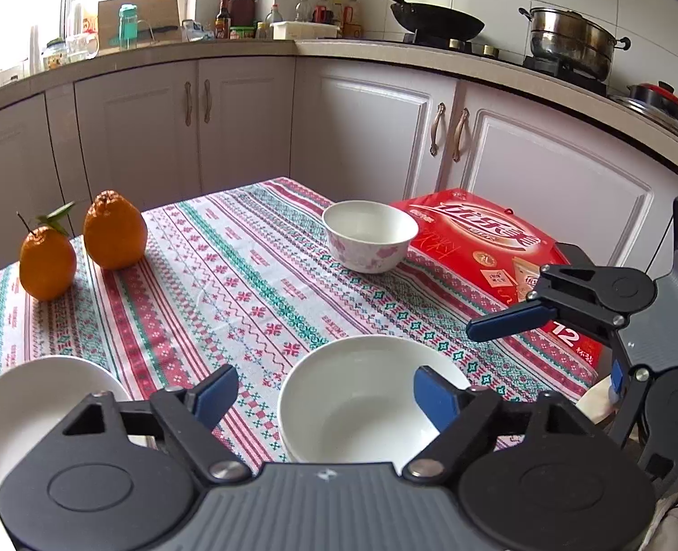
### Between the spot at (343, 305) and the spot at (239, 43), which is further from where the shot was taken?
The spot at (239, 43) sits farther back.

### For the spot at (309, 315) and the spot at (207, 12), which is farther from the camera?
It's the spot at (207, 12).

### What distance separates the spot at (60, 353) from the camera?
Around 23.3 cm.

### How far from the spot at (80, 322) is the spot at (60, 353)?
Just about 4.2 cm.

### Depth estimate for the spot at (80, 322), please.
Roughly 26.6 cm from the viewpoint.

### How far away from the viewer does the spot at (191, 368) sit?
Around 25.2 cm.

